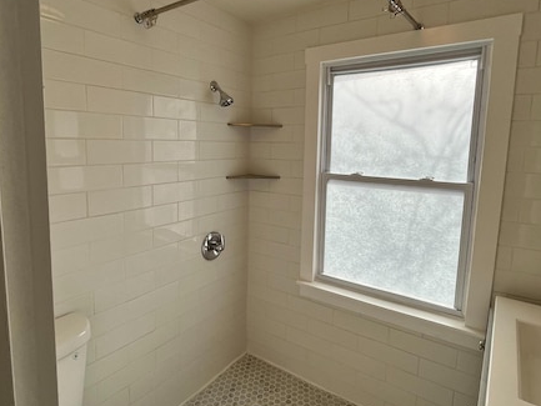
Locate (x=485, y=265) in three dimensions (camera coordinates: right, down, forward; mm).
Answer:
(987, 282, 1606)

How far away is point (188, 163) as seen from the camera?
6.00 feet

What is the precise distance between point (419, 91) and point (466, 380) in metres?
1.45

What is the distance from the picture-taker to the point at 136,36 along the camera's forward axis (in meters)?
1.48

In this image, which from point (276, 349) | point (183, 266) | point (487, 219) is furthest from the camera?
point (276, 349)

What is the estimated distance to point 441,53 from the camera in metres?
1.64

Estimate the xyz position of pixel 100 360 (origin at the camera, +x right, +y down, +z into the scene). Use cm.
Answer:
(-79, 73, 155)

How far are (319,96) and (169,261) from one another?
1.27 metres

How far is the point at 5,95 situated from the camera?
0.27 meters

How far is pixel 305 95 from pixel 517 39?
101 centimetres

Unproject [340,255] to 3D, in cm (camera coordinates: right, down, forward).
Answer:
(43, 32, 211)

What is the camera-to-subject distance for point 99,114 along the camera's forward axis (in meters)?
1.37

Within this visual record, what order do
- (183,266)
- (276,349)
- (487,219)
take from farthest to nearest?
(276,349) → (183,266) → (487,219)

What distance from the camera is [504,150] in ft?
4.89

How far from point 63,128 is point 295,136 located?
1.26 m

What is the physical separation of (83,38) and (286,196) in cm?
138

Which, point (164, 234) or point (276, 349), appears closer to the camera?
point (164, 234)

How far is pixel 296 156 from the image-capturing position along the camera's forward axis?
2067mm

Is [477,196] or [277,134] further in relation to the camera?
[277,134]

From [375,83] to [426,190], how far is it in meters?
0.66

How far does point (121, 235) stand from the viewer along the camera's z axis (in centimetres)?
155

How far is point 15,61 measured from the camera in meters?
0.27
